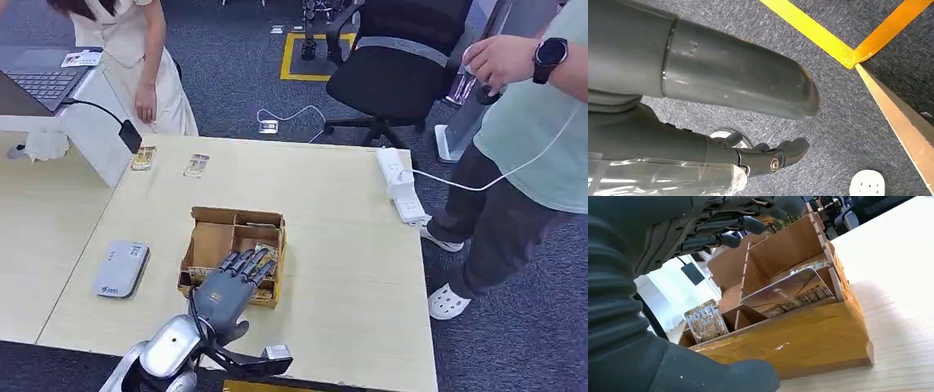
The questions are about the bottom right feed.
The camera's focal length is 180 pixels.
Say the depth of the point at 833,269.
0.142 meters

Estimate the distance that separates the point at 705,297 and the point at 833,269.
0.544 meters

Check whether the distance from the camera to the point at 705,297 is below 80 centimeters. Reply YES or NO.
YES

